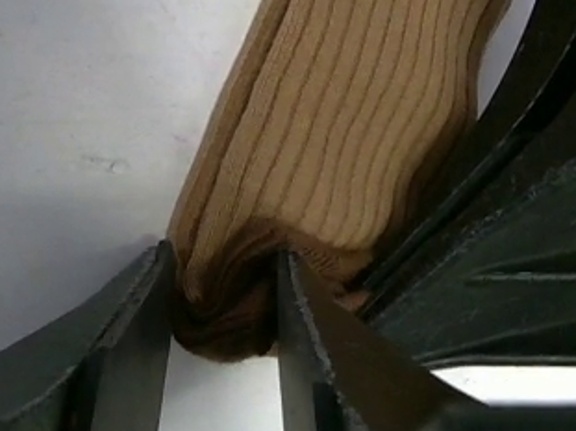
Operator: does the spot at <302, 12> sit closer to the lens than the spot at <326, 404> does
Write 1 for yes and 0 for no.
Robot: 0
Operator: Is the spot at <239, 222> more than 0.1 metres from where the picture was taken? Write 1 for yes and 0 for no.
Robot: 1
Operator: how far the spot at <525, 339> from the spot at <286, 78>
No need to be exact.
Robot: 0.09 metres
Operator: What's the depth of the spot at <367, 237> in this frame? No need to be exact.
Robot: 0.18 metres
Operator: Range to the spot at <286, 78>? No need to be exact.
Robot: 0.16 metres
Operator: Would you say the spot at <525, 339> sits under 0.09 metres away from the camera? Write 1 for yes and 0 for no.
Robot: 0
